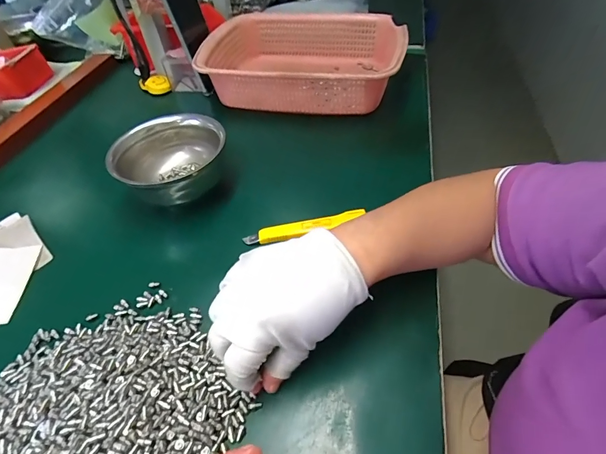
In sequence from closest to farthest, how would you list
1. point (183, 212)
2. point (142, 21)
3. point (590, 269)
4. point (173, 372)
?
point (590, 269) → point (173, 372) → point (183, 212) → point (142, 21)

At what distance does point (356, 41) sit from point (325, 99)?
0.196 metres

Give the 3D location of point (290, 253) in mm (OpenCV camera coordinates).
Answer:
(-9, 20, 266)

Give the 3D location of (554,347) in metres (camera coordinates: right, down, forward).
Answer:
(0.183, 0.088, 0.263)

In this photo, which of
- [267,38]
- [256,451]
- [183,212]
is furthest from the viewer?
[267,38]

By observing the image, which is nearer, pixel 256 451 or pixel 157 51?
pixel 256 451

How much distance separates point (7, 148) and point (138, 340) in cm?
54.2

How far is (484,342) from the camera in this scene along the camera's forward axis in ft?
1.869

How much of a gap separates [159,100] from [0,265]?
354mm

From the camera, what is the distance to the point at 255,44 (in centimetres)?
63.0

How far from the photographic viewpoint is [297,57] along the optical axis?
2.121 feet

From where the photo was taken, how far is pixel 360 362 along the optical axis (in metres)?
0.285

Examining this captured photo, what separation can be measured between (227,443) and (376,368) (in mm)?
121

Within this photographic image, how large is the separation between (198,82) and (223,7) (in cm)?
34.4

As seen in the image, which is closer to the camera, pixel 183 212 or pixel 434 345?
pixel 434 345

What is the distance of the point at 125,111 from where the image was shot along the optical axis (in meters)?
0.623

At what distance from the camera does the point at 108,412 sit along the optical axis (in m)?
0.257

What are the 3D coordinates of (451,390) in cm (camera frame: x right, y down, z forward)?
(19.3, 21.3, 46.9)

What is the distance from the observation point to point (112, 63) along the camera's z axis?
2.271 feet

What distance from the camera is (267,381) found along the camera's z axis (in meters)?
0.263

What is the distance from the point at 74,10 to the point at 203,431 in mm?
736

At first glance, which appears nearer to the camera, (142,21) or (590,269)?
(590,269)

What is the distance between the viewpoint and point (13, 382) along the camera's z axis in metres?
0.292
